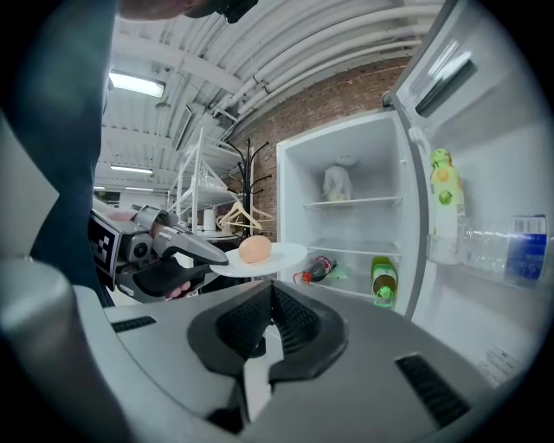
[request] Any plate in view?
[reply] yes
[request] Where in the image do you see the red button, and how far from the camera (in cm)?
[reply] I can't answer that: there isn't a red button in the photo.
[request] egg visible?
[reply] yes
